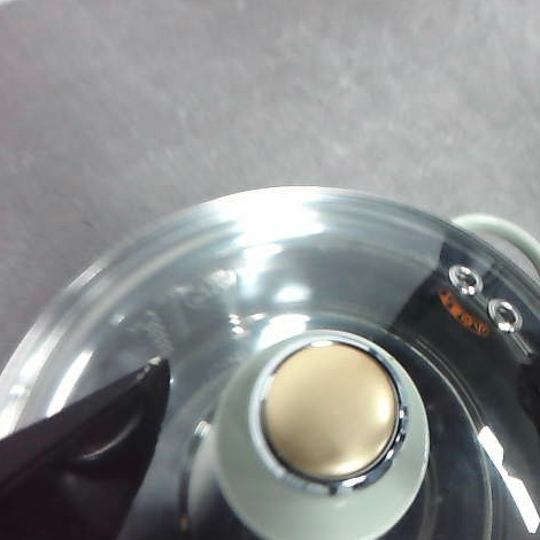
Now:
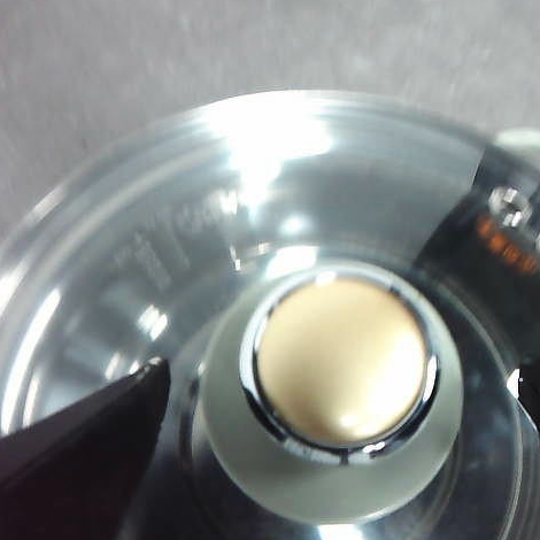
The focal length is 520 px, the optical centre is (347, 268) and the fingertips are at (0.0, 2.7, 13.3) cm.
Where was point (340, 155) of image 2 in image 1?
[325, 238]
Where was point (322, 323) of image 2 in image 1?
[314, 380]
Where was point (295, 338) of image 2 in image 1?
[294, 393]
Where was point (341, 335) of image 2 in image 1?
[330, 390]
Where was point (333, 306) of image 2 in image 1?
[323, 366]
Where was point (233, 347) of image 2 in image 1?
[243, 400]
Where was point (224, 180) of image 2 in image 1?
[224, 260]
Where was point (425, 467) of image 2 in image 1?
[401, 498]
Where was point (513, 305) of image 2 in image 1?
[473, 361]
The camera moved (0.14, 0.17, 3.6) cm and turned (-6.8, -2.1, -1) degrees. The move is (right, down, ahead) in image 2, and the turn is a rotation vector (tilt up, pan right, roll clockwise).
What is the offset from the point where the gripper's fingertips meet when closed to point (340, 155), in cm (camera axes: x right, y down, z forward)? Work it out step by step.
Same point in image 1: (325, 238)
Lens distortion: small
Corrected for the turn = (325, 238) rotated by (6.8, 2.1, 1) degrees = (345, 175)
Parallax in y = 175 − 155 = 20 px
Pixels from centre = 175 − 268 = -93 px
Depth = (focal length × move down − pixels from centre × move ahead) ÷ parallax = (520 × 0.17 − (-93) × 3.6) ÷ 20 = (88.4 − (-334.8)) ÷ 20 = 423.2 ÷ 20 = 21.2 cm
Right of the camera = (x − centre x) × depth ÷ focal length = (340 − 347) × 21.2 ÷ 520 = -0.3 cm
Down from the camera = (y − centre y) × depth ÷ focal length = (155 − 268) × 21.2 ÷ 520 = -4.6 cm
From the fingertips = (right, down, depth) − fingertips = (-0.3, -4.6, 21.2) − (0.0, 2.7, 13.3) = (-0.3, -7.3, 7.9) cm
If I closed now, would that point be between the fingertips? no
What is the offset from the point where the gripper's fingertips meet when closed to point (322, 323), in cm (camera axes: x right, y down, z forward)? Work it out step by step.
Same point in image 1: (314, 380)
Lens distortion: small
Corrected for the turn = (314, 380) rotated by (6.8, 2.1, 1) degrees = (332, 316)
Parallax in x = 332 − 322 = 10 px
Pixels from centre = 332 − 347 = -15 px
Depth = (focal length × move right − pixels from centre × move ahead) ÷ parallax = (520 × 0.14 − (-15) × 3.6) ÷ 10 = (72.8 − (-54)) ÷ 10 = 126.8 ÷ 10 = 12.7 cm
Right of the camera = (x − centre x) × depth ÷ focal length = (322 − 347) × 12.7 ÷ 520 = -0.6 cm
Down from the camera = (y − centre y) × depth ÷ focal length = (323 − 268) × 12.7 ÷ 520 = 1.3 cm
From the fingertips = (right, down, depth) − fingertips = (-0.6, 1.3, 12.7) − (0.0, 2.7, 13.3) = (-0.6, -1.4, -0.6) cm
If I closed now, would that point be between the fingertips? maybe
